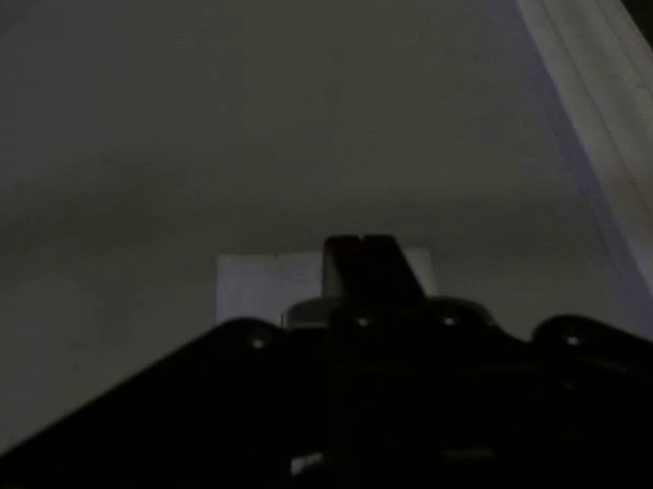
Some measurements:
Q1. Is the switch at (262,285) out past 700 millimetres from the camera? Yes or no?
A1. no

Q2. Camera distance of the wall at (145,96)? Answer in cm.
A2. That's 35 centimetres.

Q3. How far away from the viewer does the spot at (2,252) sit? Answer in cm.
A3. The camera is 29 centimetres from the spot at (2,252).

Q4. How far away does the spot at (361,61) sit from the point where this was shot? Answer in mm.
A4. Its depth is about 373 millimetres.

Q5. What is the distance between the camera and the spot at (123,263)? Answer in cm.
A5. I'd say 29 centimetres.

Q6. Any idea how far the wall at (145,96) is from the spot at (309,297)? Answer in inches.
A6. Around 5 inches, point to point.

